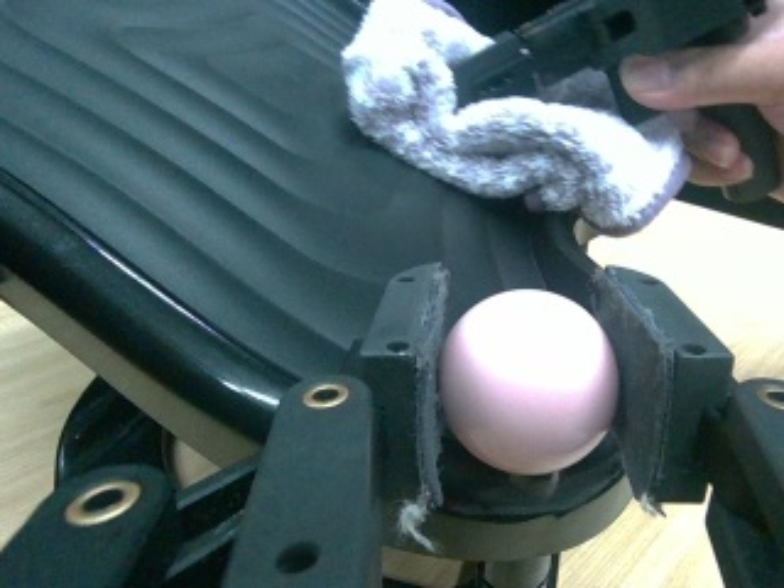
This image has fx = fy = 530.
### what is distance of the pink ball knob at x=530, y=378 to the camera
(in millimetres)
approx. 85 millimetres

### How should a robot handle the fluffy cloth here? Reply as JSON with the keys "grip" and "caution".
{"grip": "pinch a fold of the fabric between the fingers", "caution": "a person's hand and a black tool are right beside it, so wait until they are clear"}

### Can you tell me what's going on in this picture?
A black gripper has its jaws around a shiny pink ball above a dark ridged surface, while a person's hand holds a black tool gripping a fluffy grey-white cloth.

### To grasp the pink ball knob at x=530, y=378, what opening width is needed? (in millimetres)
approx. 30 millimetres

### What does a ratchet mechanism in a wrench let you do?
Turn a fastener without repositioning the wrench

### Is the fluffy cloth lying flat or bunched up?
The cloth is bunched up.

